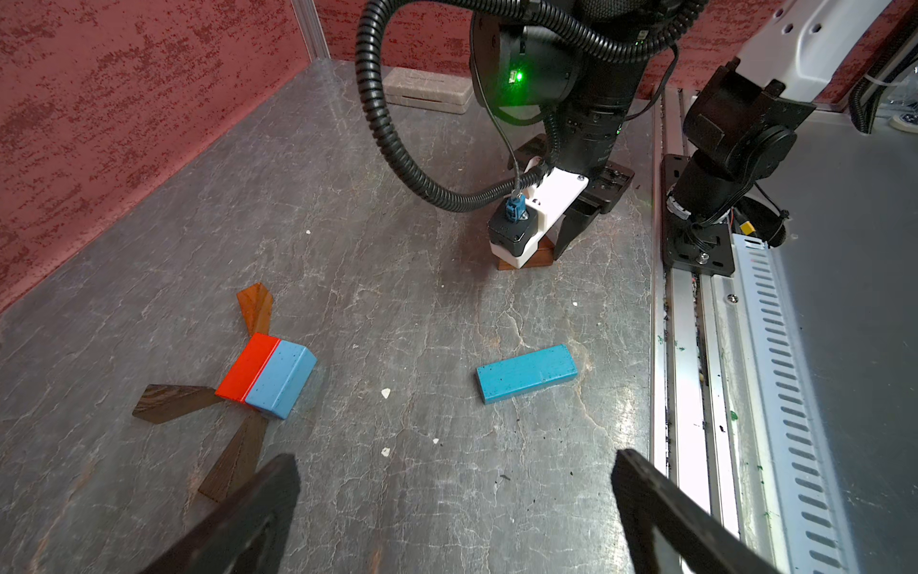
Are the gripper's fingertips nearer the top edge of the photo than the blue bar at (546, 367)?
no
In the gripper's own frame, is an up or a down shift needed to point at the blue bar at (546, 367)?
down
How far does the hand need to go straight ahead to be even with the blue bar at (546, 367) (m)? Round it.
0.17 m
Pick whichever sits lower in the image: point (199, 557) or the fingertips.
point (199, 557)
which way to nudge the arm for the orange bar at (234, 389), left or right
left
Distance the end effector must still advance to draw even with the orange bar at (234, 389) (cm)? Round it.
15 cm
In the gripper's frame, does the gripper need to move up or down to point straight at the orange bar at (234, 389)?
down
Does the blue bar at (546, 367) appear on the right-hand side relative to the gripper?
yes
